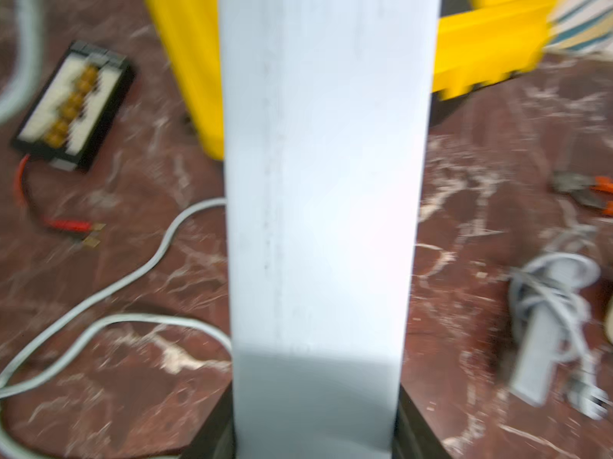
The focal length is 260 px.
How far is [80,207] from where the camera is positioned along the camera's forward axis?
0.285m

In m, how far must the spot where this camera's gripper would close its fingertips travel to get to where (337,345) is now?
0.039

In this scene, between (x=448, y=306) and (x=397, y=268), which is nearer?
(x=397, y=268)

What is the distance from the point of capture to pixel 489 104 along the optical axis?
430mm

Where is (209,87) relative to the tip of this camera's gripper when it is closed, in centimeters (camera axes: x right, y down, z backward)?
(-6.2, -13.2, -6.4)

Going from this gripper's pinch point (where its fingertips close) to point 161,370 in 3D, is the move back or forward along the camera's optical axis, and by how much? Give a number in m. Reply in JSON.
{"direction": "forward", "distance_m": 0.167}

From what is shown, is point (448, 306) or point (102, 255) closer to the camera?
point (102, 255)

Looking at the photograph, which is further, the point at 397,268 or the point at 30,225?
the point at 30,225

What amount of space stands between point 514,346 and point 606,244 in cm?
25.2

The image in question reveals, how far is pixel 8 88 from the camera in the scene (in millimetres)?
302

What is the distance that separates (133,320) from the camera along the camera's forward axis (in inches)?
10.54

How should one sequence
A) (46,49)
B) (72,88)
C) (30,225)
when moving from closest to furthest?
(30,225), (72,88), (46,49)

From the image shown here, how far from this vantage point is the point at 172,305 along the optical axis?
27.8 cm

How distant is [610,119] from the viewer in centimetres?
47.7

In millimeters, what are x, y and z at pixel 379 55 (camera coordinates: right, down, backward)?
(15, -34, -53)

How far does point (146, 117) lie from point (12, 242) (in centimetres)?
18.2

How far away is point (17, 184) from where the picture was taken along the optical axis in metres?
0.279

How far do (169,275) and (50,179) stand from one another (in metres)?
0.162

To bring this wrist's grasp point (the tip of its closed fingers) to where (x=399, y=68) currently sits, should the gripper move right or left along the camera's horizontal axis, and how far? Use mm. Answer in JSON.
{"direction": "right", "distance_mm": 17}

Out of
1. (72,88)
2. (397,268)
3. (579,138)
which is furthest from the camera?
(579,138)

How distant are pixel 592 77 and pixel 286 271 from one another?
0.782m

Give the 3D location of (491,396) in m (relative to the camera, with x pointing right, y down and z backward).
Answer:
(0.230, 0.194, -0.314)

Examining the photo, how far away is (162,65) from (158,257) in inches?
9.41

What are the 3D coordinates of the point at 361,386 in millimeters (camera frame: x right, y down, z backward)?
(14, 38, -66)

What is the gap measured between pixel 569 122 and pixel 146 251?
0.706m

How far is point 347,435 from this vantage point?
6.8cm

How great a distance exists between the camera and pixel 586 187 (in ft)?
1.353
